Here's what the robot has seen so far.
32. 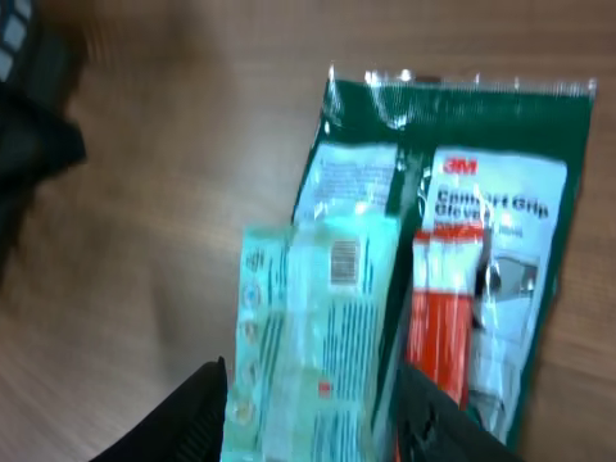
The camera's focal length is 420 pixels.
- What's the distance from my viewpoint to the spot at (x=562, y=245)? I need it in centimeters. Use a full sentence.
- The distance between the camera and the spot at (x=562, y=245) comes out to 18.6 cm.
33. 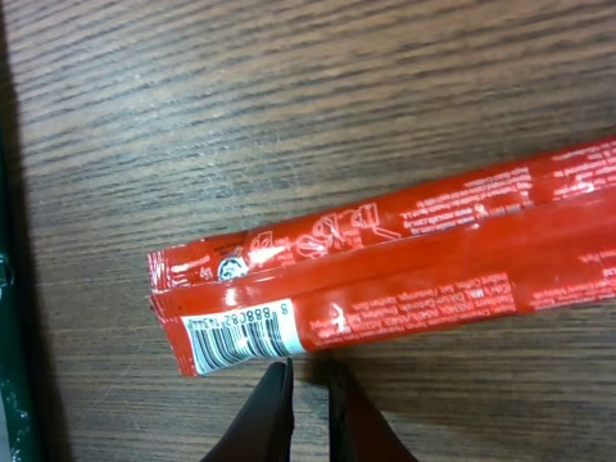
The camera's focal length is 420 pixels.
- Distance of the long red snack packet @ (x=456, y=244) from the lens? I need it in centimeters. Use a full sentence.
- The z-distance from the camera to the long red snack packet @ (x=456, y=244) is 7.4 cm.
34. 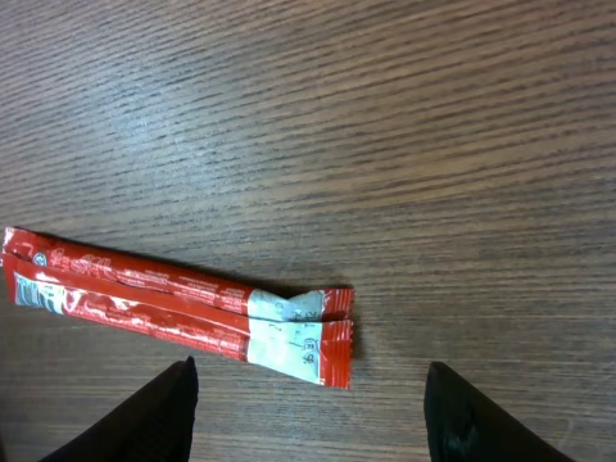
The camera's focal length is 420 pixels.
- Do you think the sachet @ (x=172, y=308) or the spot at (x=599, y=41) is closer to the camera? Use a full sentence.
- In the comparison between the sachet @ (x=172, y=308) and the spot at (x=599, y=41), the closer to the camera is the spot at (x=599, y=41).
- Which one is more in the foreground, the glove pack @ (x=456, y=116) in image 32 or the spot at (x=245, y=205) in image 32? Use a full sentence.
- Of the glove pack @ (x=456, y=116) in image 32 and the spot at (x=245, y=205) in image 32, the one in front from the camera's view is the glove pack @ (x=456, y=116) in image 32.
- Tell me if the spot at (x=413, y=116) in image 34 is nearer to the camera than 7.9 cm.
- no
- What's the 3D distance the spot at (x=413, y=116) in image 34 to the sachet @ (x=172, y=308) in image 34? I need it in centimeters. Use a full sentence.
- The actual distance between the spot at (x=413, y=116) in image 34 and the sachet @ (x=172, y=308) in image 34 is close to 10.4 cm.
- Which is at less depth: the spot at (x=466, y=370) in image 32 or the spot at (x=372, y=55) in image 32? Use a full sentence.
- Comparing the spot at (x=466, y=370) in image 32 with the spot at (x=372, y=55) in image 32, the nearer to the camera is the spot at (x=466, y=370) in image 32.
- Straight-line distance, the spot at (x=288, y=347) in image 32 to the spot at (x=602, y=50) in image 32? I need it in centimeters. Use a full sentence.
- The Euclidean distance from the spot at (x=288, y=347) in image 32 to the spot at (x=602, y=50) in image 32 measures 21.4 cm.
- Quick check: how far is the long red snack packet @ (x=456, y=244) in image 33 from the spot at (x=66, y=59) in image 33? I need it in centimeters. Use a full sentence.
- From the long red snack packet @ (x=456, y=244) in image 33 to the spot at (x=66, y=59) in image 33 it is 10.9 cm.
